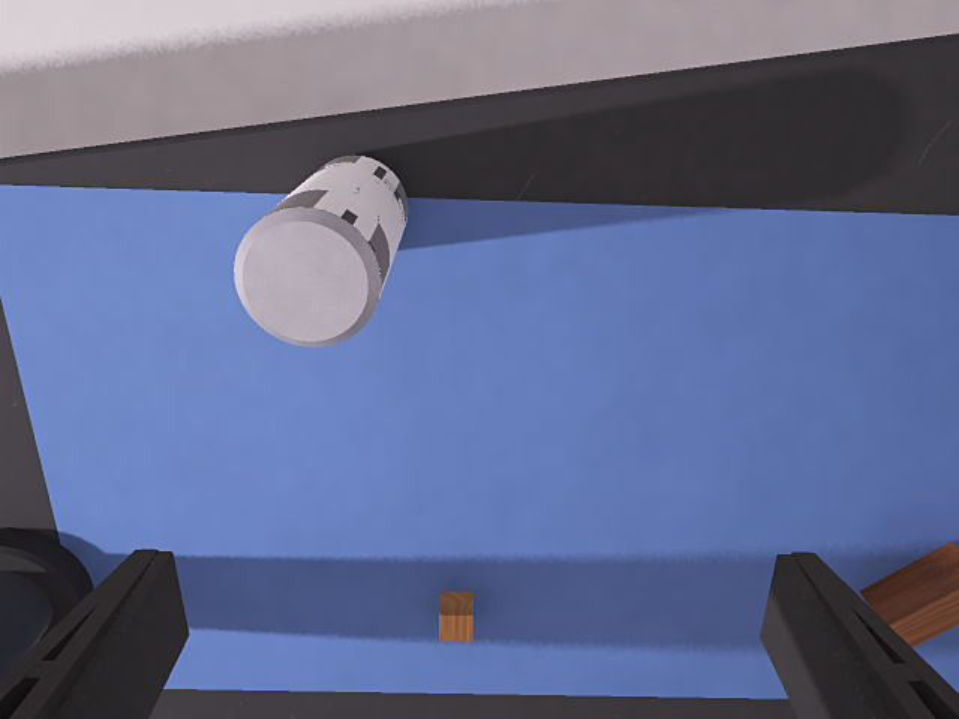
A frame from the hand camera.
Question: Could you work out the full three-part move from my fingertips to the can?
Answer: 5.4 centimeters left / 1.4 centimeters up / 15.7 centimeters forward.

Question: Tell me the along-axis distance from the gripper's tips to the block seen at (456,616).
Answer: Approximately 27.0 centimeters.

Question: Measure the sideways offset of point (746,285) from the jaws.
Answer: 15.0 centimeters right.

Question: how much do we translate the arm in the plane perpendicular to the gripper's axis to target point (649,180)
Answer: 9.0 centimeters right / 1.6 centimeters up.

Question: lateral offset of point (221,493) from the gripper fingers?
Answer: 16.1 centimeters left.

Question: Say whether the block seen at (456,616) is left of the gripper. Reply YES or NO.
Answer: YES.

Question: Which one, up or down in the camera frame, makes the tool point straight at the block seen at (456,616)?
Answer: Down.

